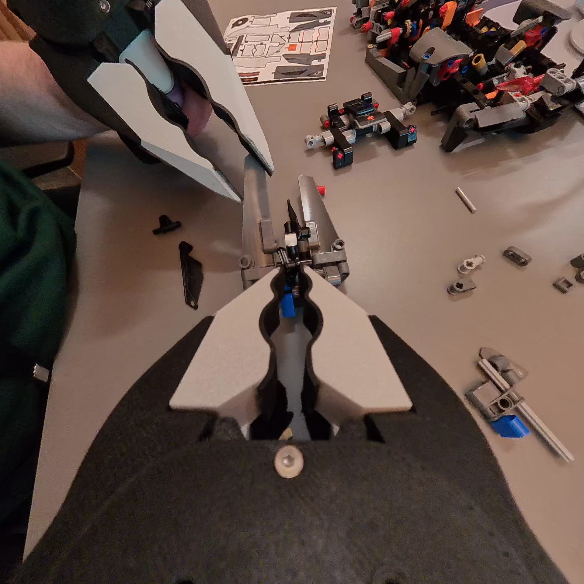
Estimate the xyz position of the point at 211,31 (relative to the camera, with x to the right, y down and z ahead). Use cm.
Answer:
(-4.5, -14.6, 13.7)

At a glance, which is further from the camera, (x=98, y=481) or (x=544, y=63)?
(x=544, y=63)

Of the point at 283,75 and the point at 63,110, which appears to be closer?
the point at 63,110

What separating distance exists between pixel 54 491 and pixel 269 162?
0.242m

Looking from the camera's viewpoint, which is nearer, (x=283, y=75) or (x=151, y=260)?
(x=151, y=260)

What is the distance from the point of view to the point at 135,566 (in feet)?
0.122

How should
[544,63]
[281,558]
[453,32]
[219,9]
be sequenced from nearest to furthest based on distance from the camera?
[281,558] → [544,63] → [453,32] → [219,9]

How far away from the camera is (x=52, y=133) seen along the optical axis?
0.796ft

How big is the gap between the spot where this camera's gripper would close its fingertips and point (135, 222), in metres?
0.169

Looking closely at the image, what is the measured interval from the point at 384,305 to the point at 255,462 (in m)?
0.140

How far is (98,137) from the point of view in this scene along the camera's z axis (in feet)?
0.927

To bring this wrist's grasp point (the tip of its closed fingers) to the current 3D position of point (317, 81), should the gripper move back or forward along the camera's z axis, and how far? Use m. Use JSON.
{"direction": "forward", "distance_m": 0.120}

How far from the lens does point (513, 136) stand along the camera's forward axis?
8.24 inches

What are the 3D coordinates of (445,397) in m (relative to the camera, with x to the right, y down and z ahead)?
(0.041, 0.028, 0.066)

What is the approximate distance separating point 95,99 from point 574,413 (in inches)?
12.51

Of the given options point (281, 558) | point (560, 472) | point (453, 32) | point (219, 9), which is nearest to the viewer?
point (281, 558)

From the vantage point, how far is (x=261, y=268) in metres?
0.159

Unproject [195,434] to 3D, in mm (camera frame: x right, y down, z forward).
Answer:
(-23, 33, 57)

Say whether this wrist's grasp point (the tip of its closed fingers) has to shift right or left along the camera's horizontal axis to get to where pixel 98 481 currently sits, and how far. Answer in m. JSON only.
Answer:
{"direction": "left", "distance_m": 0.040}

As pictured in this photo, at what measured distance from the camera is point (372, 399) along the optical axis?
0.215 ft

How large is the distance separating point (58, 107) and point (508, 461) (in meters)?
0.415

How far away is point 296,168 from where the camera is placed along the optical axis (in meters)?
0.227

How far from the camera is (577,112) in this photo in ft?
0.690

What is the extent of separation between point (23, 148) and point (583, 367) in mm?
708

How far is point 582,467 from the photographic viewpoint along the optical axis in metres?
0.123

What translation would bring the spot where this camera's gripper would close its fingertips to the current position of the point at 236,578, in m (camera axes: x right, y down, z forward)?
(-0.009, 0.057, -0.116)

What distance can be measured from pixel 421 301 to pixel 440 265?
0.105 ft
